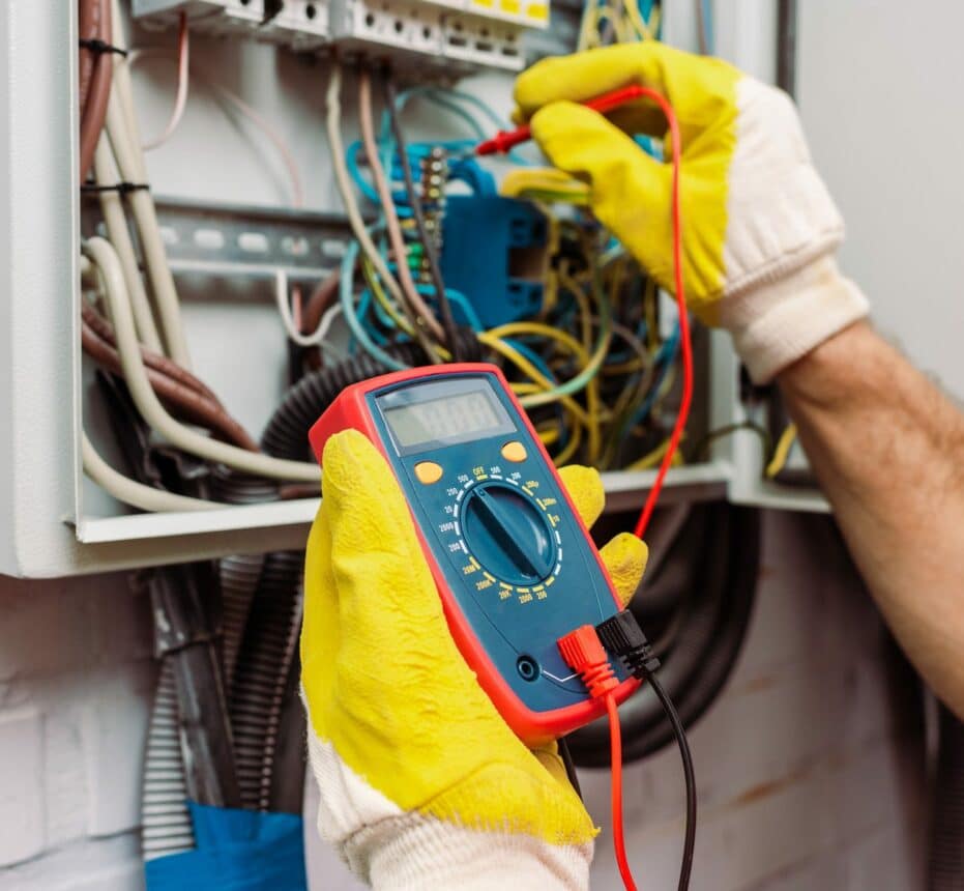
> Figure out the depth difference between the yellow glove at column 721, row 193 and the closer digital multimeter at column 490, row 535
In centimeters, please.
About 14.2 cm.
> Camera distance of pixel column 772, row 109, in centimeters?
About 68.1 cm.
> Quick check: how far is the yellow glove at column 721, row 193 from the digital multimeter at column 490, row 535, in centimeters?
About 23.0 cm.
> Check whether the distance from the camera to pixel column 55, row 682 exceeds 100 cm. Write 1 for yes and 0 for no.
0
